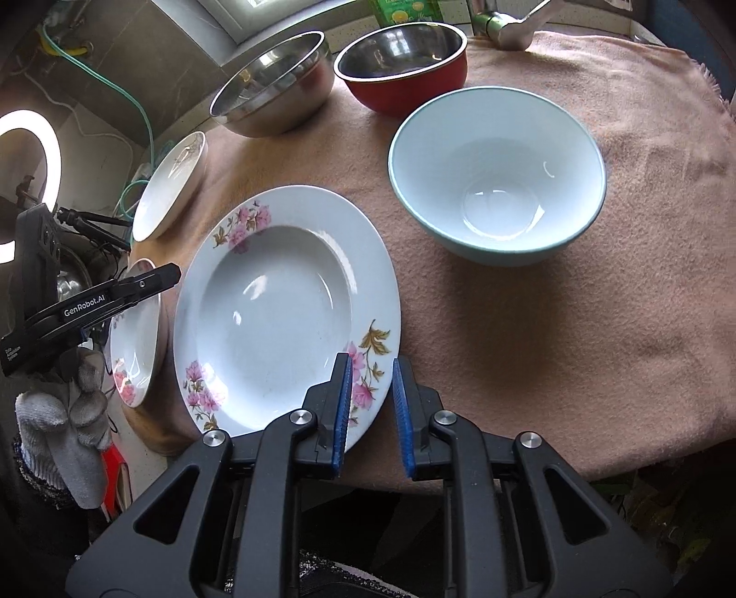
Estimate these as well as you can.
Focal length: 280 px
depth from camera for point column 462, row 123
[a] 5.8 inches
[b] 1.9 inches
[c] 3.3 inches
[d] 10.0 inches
a
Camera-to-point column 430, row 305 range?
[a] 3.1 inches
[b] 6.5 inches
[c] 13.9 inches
b
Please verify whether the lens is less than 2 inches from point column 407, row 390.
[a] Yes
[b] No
b
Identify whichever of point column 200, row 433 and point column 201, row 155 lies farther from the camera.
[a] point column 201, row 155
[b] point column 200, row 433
a
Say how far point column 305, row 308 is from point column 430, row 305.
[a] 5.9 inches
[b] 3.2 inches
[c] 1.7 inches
b
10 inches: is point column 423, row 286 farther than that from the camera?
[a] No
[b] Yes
a
